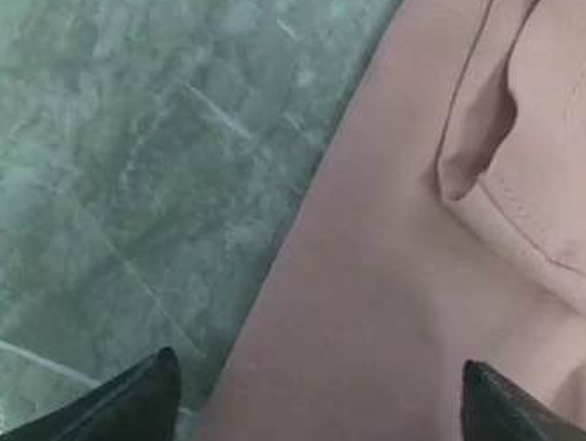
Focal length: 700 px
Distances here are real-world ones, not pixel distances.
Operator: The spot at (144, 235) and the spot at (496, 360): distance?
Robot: Roughly 90 millimetres
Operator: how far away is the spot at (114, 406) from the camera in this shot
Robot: Roughly 112 millimetres
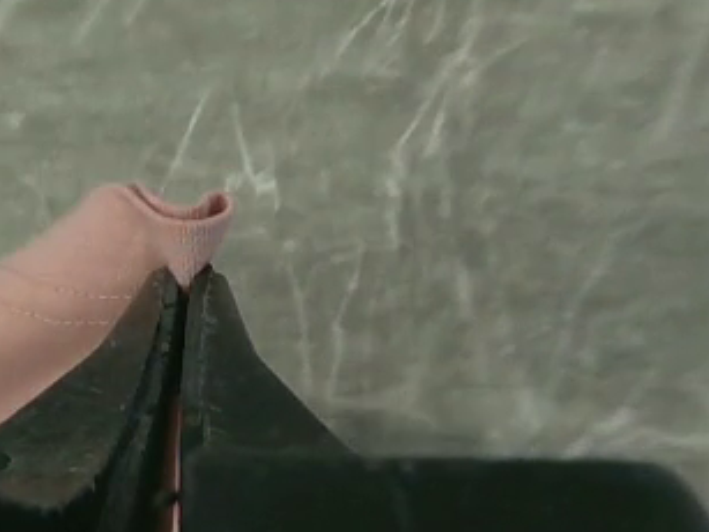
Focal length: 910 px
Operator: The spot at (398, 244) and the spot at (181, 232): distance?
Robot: Roughly 267 millimetres
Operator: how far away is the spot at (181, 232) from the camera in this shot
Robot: Roughly 149 millimetres
